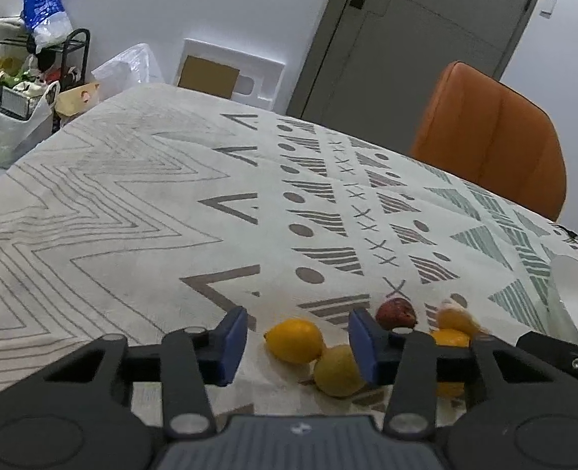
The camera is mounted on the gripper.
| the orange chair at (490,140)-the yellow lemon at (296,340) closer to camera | yellow lemon |
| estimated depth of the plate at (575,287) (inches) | 12.6 |
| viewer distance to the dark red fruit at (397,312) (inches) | 8.3 |
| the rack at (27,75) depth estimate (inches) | 47.2 |
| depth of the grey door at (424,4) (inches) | 51.7 |
